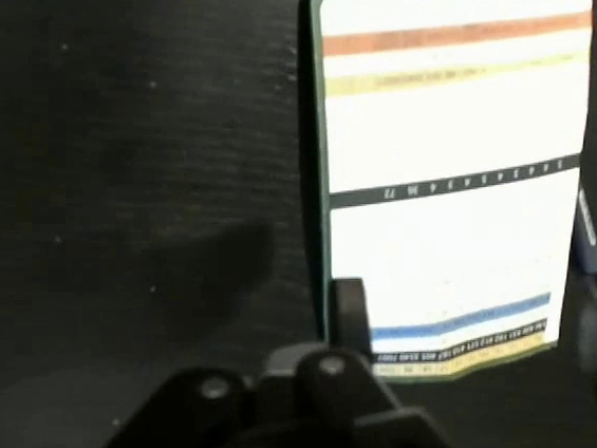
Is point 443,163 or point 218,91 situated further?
point 443,163

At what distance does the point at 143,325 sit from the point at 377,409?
17.1 cm

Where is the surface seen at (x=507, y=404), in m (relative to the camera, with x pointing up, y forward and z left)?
(-0.079, 0.334, -0.092)

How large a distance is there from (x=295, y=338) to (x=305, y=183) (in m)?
0.061

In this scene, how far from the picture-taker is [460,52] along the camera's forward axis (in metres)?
0.257

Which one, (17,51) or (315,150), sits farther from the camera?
(315,150)

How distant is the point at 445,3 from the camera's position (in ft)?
0.819

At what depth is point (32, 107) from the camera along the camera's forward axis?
0.232 m

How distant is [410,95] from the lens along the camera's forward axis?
0.846ft

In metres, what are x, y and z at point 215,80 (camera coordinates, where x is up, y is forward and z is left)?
(0.044, 0.244, 0.026)

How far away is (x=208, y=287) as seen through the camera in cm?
27.0

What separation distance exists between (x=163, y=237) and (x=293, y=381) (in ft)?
0.467

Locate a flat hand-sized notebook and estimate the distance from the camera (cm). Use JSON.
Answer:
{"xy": [458, 123], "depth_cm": 26.7}

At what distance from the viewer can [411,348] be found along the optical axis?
300 mm

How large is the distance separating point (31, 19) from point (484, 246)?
0.567ft

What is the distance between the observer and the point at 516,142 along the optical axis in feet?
0.909

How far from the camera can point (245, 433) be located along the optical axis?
0.375ft

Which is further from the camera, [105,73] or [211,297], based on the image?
[211,297]
